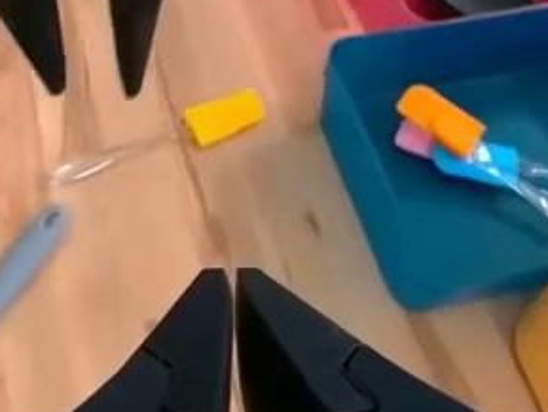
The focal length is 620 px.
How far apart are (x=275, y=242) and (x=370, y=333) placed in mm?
84

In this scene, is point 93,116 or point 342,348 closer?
point 342,348

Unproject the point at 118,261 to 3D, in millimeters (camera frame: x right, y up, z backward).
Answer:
(-103, -36, -396)

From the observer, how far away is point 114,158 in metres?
0.432

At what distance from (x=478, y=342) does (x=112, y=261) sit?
0.239 meters

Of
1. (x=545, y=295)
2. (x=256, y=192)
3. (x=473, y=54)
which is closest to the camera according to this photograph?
(x=545, y=295)

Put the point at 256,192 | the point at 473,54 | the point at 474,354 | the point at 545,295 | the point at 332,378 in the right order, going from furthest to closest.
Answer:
the point at 473,54 → the point at 256,192 → the point at 474,354 → the point at 545,295 → the point at 332,378

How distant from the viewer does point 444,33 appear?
45.8cm

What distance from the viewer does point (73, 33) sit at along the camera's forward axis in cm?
48.2

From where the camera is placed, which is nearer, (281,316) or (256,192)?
(281,316)

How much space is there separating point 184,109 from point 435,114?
0.179 meters

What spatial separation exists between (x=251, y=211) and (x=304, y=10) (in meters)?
0.203

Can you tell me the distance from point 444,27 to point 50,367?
34.9 cm

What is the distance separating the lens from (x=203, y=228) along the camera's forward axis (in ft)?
1.370

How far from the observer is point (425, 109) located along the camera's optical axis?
452 millimetres

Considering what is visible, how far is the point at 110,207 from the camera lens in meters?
0.414

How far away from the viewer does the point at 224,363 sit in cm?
7.1

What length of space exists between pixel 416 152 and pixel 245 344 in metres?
0.390

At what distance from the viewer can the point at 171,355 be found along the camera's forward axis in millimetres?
72

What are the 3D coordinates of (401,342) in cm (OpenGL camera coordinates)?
(7.8, -8.5, -40.3)

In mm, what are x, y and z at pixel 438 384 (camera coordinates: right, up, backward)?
(98, -108, -395)

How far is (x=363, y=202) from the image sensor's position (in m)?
0.427

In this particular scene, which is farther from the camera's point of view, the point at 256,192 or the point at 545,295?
the point at 256,192
